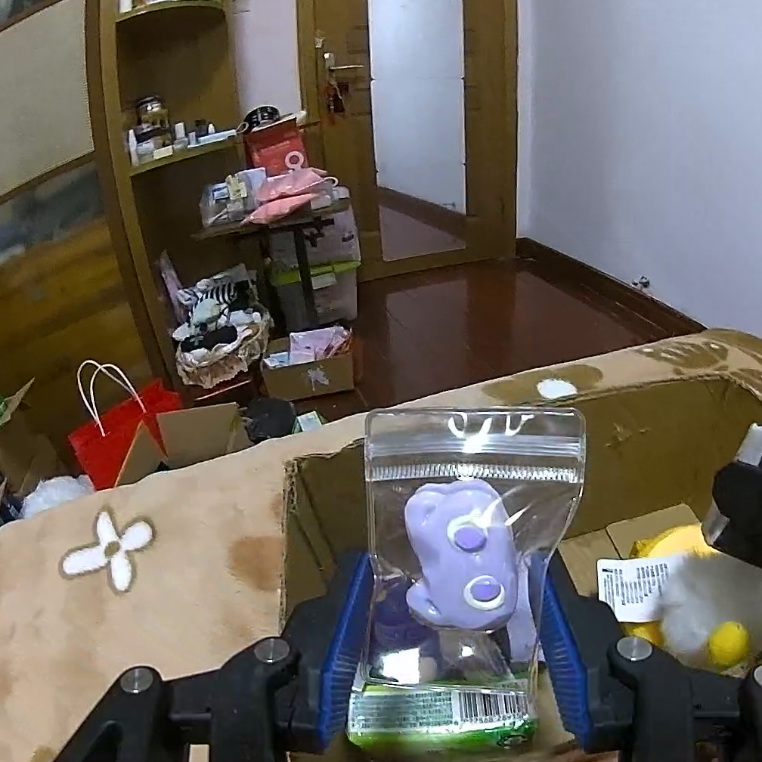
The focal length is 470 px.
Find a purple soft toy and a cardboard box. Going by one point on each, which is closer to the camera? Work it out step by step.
Purple soft toy: pixel (459, 536), depth ≈ 11.2 cm
Cardboard box: pixel (329, 376), depth ≈ 115.5 cm
Depths: 11.2 < 115.5
Answer: purple soft toy
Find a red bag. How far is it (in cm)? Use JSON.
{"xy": [103, 441], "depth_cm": 62.6}
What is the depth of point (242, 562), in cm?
28.1
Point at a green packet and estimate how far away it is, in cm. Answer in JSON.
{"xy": [401, 727], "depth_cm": 15.0}
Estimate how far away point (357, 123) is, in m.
1.431
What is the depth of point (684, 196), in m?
1.178
